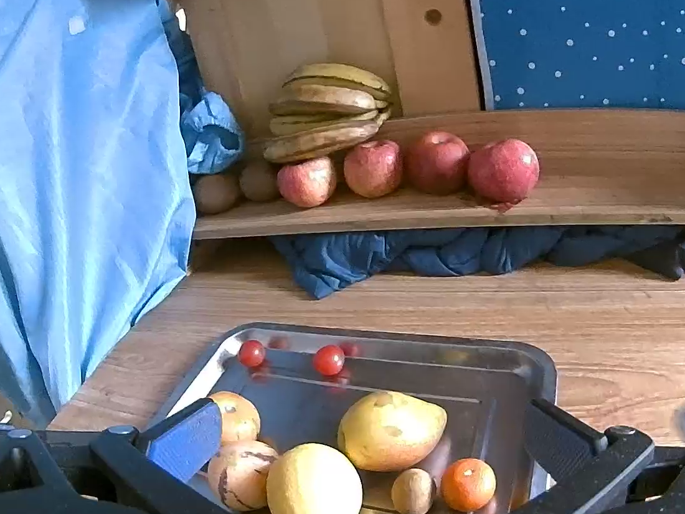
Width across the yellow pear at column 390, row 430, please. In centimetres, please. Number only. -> 6.0
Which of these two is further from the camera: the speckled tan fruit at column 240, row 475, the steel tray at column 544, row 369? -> steel tray
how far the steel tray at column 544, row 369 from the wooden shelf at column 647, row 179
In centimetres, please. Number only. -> 26.0
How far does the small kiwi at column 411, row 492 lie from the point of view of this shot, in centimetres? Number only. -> 25.5
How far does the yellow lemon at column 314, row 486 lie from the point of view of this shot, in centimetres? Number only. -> 24.1
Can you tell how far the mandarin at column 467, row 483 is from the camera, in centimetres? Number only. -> 24.9
